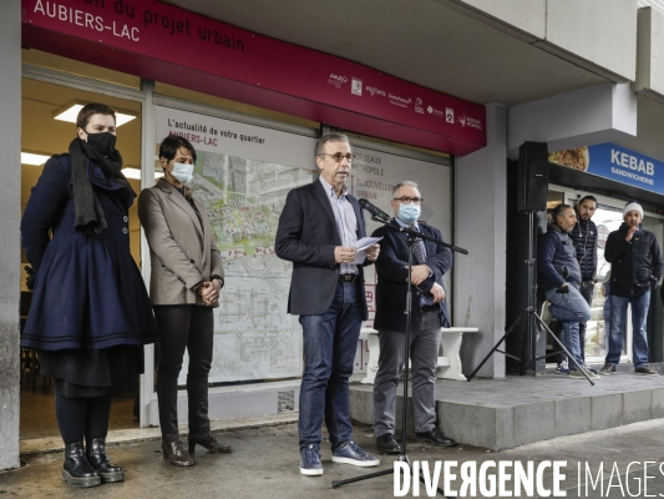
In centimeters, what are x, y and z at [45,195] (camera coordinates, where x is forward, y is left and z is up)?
(382, 149, 28)

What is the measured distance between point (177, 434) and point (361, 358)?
3.29 m

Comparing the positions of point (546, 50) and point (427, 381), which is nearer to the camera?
point (427, 381)

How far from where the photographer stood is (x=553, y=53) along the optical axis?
6.50 m

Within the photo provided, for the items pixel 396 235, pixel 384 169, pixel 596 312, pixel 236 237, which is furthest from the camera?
pixel 596 312

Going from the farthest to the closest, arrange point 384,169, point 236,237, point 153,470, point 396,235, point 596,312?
point 596,312 > point 384,169 > point 236,237 > point 396,235 > point 153,470

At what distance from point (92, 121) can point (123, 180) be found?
1.15ft

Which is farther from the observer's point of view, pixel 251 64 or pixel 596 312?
pixel 596 312

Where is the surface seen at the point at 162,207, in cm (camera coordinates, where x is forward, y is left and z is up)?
(438, 101, 25)

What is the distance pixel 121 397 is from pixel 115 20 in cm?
375

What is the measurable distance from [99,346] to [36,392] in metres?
4.47

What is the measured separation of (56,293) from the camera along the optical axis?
3750 mm

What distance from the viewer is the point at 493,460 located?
4.85 meters

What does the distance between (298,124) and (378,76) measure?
2.98ft

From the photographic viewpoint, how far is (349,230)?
14.7 feet

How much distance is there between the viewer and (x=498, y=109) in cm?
818

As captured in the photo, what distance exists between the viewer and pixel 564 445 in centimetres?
546

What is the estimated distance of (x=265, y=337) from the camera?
255 inches

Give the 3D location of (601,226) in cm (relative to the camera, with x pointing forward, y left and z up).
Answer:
(1099, -407, 35)

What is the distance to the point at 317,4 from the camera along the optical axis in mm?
5448

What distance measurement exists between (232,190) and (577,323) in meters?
4.33

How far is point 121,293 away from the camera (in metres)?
3.90

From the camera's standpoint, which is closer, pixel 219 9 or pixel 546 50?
pixel 219 9
